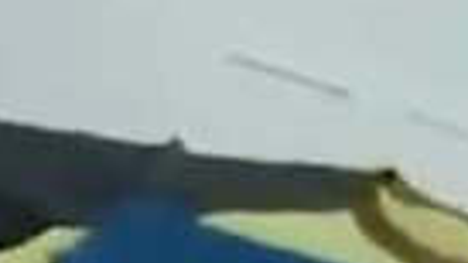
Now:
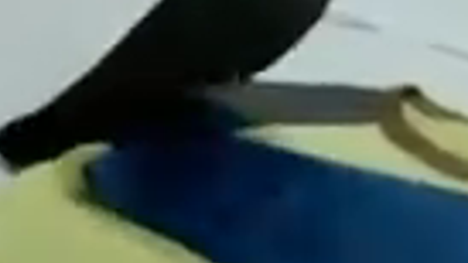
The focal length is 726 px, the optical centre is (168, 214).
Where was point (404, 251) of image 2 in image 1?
out of view
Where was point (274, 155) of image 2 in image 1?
[245, 247]
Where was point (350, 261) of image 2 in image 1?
out of view
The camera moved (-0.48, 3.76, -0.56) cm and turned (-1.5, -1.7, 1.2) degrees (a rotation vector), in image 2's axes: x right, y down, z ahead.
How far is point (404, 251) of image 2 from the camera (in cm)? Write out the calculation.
Same point in image 1: out of view, so can't triangulate
Depth ≈ 31.1 cm
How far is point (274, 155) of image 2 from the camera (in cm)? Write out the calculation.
Same point in image 1: (245, 247)
Lens distortion: small
Corrected for the turn = (245, 247) rotated by (1.5, 1.7, -1.2) degrees = (267, 226)
Disparity in y = 226 - 155 = 71 px
Pixels from centre = 226 - 214 = 12 px
Depth = (focal length · move down - pixels from centre · move ahead) / disparity = (726 · 3.76 - 12 · (-0.56)) / 71 = (2729.76 - (-6.72)) / 71 = 2736.48 / 71 = 38.5 cm
